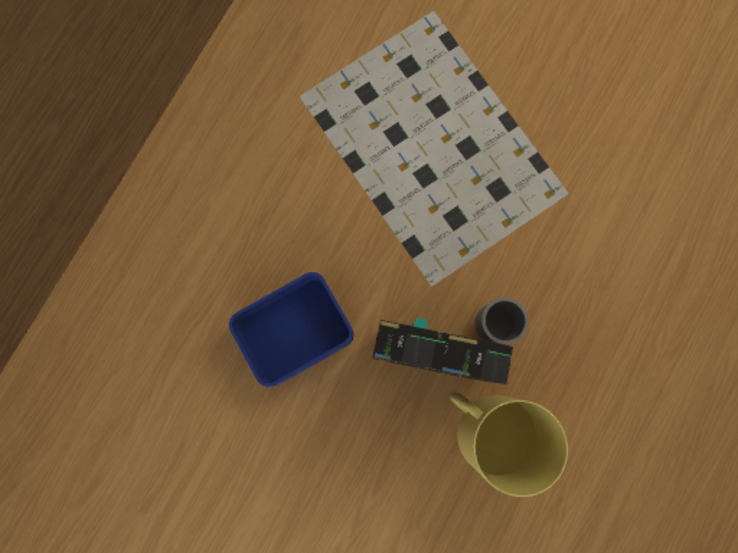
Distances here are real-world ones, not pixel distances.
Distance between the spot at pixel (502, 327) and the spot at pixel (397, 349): 22cm
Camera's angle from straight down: 8 deg
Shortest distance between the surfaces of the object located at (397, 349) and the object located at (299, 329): 3cm
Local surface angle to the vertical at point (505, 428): 90 deg
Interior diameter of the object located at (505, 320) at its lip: 4cm
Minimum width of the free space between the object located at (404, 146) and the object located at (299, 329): 10cm
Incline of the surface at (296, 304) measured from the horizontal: 0 deg
